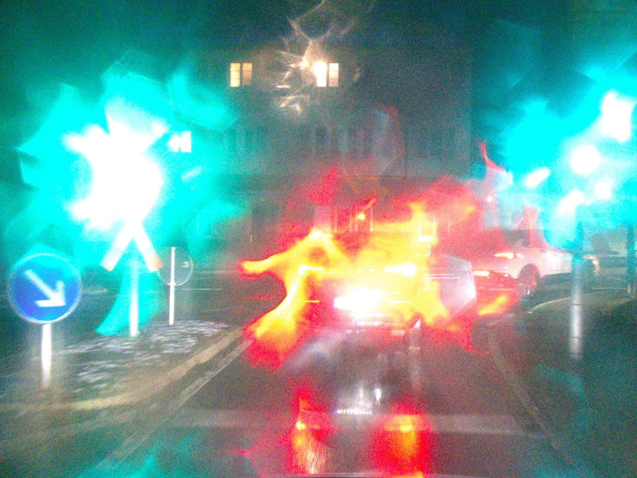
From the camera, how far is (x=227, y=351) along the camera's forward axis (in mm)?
8550

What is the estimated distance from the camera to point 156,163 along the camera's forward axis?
31.2 meters

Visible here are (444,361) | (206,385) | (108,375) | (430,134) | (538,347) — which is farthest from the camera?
(430,134)

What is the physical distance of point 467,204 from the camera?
30.2 m

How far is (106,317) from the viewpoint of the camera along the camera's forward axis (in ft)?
19.5

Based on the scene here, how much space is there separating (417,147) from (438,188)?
2117 millimetres

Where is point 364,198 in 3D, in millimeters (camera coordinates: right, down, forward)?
(2174, -1815, 30465)

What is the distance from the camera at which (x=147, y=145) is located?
103ft

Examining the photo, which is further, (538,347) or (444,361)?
(538,347)

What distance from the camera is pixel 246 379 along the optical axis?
23.7 ft

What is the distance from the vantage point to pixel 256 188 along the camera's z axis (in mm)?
31059

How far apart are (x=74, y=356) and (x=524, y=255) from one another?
36.9 ft

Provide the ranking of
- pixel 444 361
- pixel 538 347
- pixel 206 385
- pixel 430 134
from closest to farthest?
pixel 206 385 < pixel 444 361 < pixel 538 347 < pixel 430 134

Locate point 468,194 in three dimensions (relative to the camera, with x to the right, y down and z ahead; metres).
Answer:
(8.72, -2.49, 37.13)

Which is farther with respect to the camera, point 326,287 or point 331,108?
point 331,108

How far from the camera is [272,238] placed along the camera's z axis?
31.2 meters

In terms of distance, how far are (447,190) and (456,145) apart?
2.08 metres

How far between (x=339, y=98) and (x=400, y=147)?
3.71 metres

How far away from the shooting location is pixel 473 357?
8.31 meters

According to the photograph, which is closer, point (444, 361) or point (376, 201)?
point (444, 361)

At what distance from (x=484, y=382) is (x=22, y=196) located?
28288mm

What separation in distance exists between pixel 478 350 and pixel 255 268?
65.5 feet

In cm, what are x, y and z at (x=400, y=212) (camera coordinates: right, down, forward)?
(390, -121, 3031)
